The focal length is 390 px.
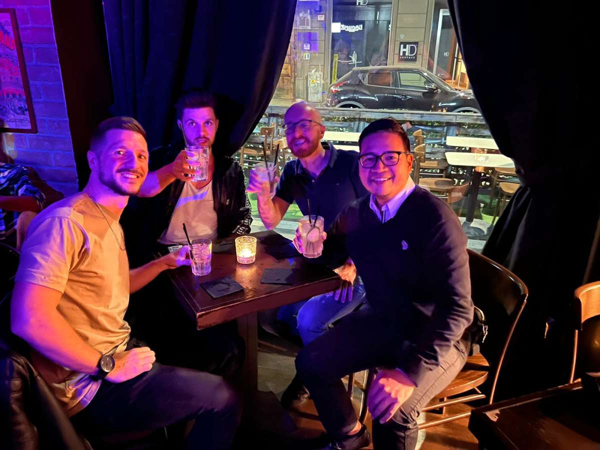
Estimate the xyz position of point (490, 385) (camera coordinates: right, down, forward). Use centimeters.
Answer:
(78, 66, 162)

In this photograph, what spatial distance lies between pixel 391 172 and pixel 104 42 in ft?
6.43

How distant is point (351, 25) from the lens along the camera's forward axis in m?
2.49

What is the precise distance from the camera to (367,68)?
2.94m

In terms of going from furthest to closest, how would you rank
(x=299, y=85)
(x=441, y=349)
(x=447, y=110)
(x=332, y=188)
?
(x=447, y=110)
(x=299, y=85)
(x=332, y=188)
(x=441, y=349)

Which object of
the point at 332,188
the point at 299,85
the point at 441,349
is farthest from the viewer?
the point at 299,85

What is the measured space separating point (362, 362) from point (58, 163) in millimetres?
2053

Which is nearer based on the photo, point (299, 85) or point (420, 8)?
point (420, 8)

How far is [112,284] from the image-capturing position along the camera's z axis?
1343 mm

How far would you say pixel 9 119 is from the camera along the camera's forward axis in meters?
2.29

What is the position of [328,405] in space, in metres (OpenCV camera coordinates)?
(0.11, 0.72, 1.57)

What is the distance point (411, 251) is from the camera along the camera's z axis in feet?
4.86

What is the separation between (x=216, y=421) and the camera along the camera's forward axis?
1.34m

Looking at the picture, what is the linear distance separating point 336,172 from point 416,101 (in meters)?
1.88

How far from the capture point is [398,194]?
154 cm

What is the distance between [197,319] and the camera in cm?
130

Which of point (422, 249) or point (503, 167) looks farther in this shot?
point (503, 167)

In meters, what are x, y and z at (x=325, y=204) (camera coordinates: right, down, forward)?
(0.14, -0.11, 2.15)

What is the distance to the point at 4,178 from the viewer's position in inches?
85.0

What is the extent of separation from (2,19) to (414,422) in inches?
108

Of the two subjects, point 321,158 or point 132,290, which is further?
point 321,158

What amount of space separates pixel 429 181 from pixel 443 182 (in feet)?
0.43

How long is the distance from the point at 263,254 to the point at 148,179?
2.20 feet
